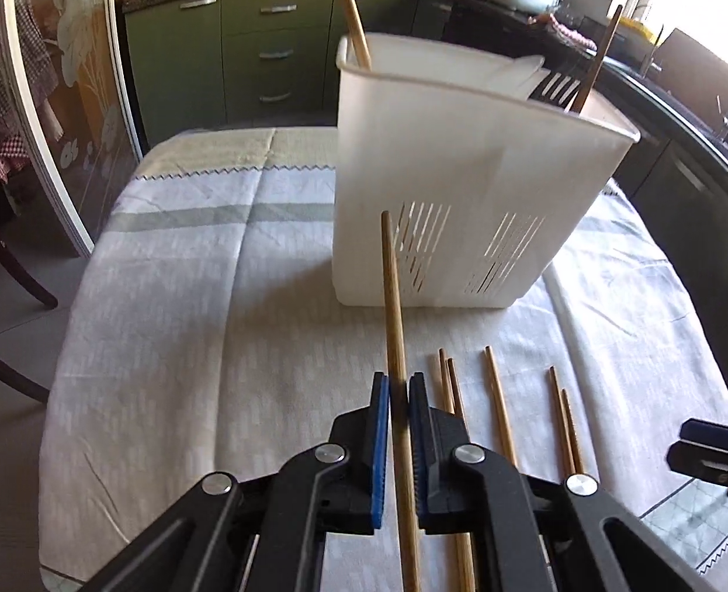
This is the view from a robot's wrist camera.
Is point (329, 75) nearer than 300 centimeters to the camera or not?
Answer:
Yes.
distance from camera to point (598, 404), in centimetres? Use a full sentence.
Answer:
Seen from the camera, point (598, 404) lies at a depth of 20.7 centimeters.
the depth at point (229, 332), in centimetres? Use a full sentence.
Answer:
Point (229, 332) sits 22.0 centimeters from the camera.
